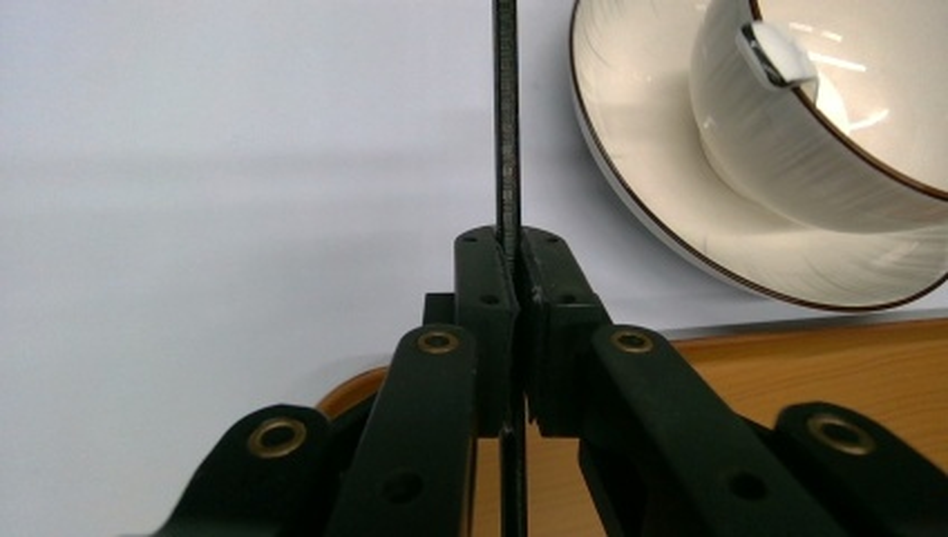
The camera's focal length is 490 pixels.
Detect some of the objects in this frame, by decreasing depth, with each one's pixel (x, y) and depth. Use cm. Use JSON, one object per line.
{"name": "white saucer", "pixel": [631, 59], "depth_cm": 21.3}
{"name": "brown wooden tray", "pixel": [890, 374], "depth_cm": 19.1}
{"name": "white cup", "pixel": [756, 95], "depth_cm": 14.2}

